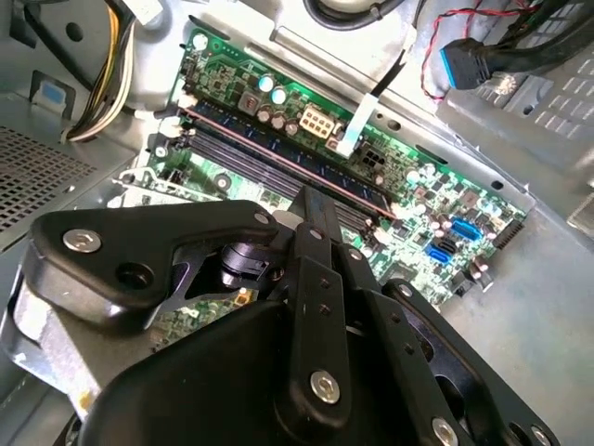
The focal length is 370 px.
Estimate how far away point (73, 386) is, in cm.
6.3
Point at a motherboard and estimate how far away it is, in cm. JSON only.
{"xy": [258, 137], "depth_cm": 21.0}
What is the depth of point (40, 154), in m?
0.202
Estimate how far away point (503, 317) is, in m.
0.238
